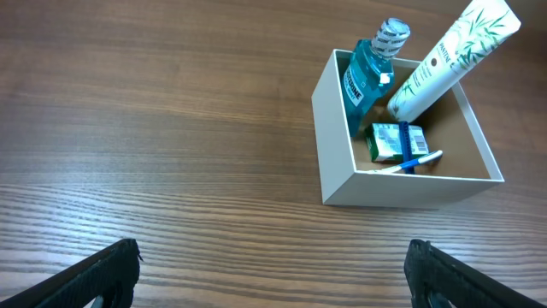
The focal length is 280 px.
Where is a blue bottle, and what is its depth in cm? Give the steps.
Location: (367, 78)
Endpoints: (348, 66), (392, 85)
Apparent size = sqrt((392 - 348)^2 + (85 - 66)^2) = 48 px
True size: about 6.1 cm
Depth = focal length * true size / apparent size = 280 * 6.1 / 48 = 35.6 cm
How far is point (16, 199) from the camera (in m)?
0.306
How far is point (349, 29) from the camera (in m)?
0.566
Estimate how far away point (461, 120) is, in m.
0.373
